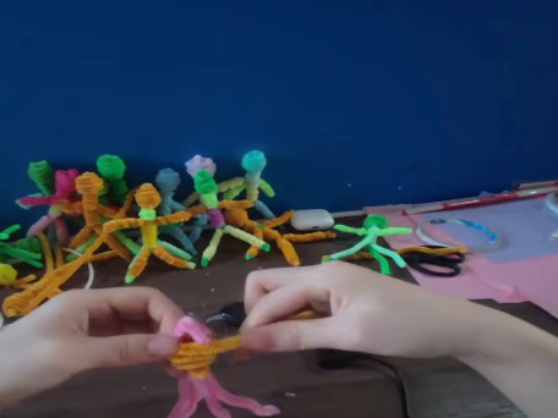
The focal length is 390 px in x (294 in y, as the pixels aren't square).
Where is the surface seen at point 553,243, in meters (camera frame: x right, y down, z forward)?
(0.305, 0.056, 0.488)

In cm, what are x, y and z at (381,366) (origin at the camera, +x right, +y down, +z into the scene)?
(8.2, 16.5, 29.9)

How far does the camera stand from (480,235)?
0.499 m

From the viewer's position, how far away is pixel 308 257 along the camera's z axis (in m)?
0.455

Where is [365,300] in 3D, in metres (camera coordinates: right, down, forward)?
(0.040, 0.056, 0.181)

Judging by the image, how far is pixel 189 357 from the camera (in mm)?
165

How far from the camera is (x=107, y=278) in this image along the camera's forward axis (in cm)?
39.7

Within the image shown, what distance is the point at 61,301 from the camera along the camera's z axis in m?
0.168

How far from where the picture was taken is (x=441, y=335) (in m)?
0.170

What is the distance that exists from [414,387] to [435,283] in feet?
0.525

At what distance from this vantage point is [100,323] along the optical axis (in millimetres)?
178

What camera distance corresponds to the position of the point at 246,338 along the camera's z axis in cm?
17.6

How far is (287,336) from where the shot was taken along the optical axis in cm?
17.7

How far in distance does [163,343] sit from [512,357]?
0.515ft
